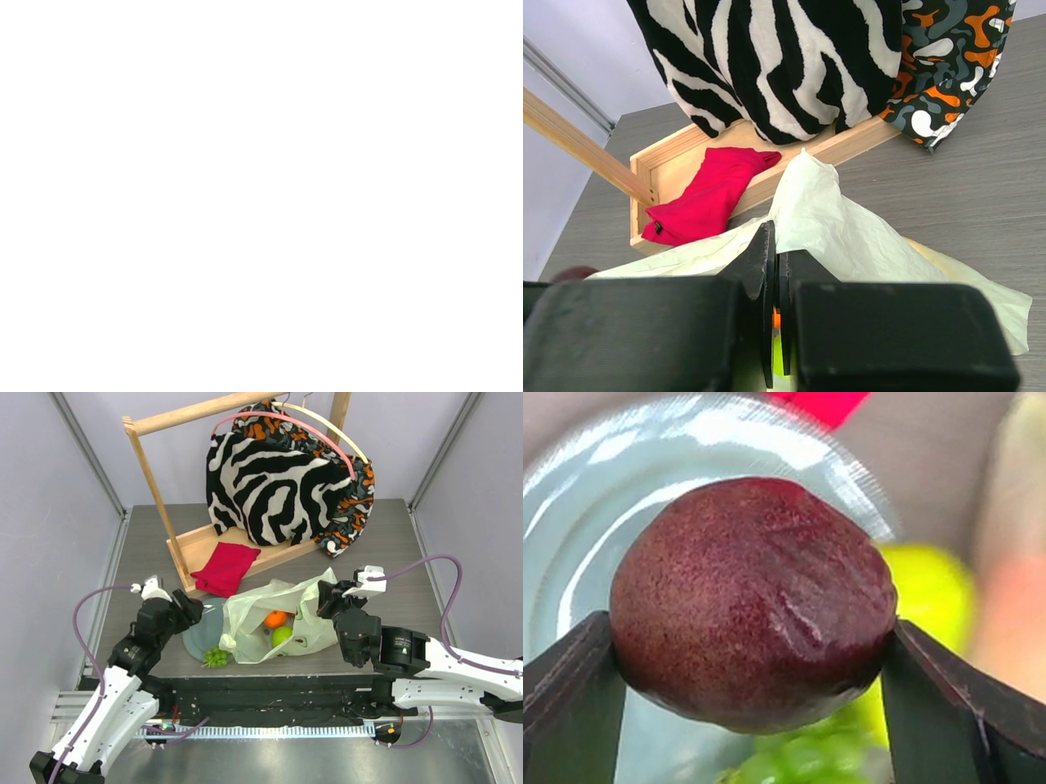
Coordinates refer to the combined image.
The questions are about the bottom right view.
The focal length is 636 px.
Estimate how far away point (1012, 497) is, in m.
0.382
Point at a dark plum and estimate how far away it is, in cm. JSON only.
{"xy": [751, 597], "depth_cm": 11.6}
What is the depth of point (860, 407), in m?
0.336
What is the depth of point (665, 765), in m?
0.267
